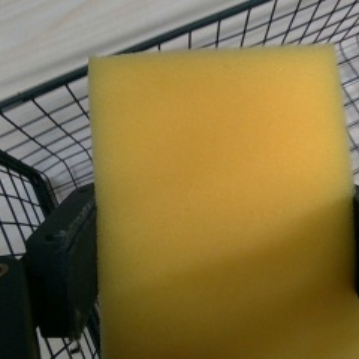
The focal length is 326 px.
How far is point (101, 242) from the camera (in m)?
0.080
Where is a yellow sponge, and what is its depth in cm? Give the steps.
Pixel: (219, 202)
Edge pixels: (98, 213), (351, 201)
Size in pixels = sqrt((351 - 98)**2 + (213 - 201)**2) = 253 px
True size ~ 6.4 cm
Depth = focal length * true size / size in pixels = 326 * 6.4 / 253 = 8.2 cm
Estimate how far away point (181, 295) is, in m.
0.079
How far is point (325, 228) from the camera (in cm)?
8.2
